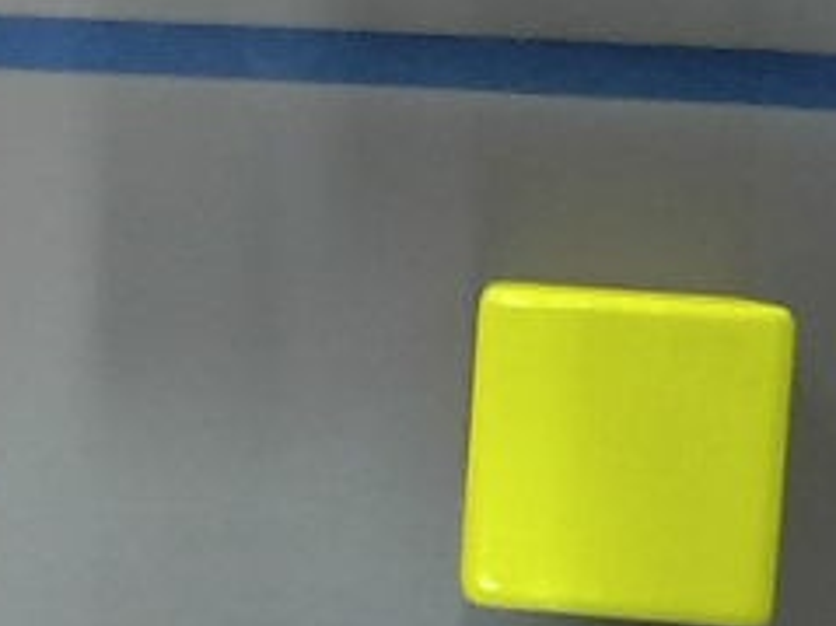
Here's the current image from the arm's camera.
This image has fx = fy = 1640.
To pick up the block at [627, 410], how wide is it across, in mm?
48
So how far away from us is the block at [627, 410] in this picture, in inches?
10.0
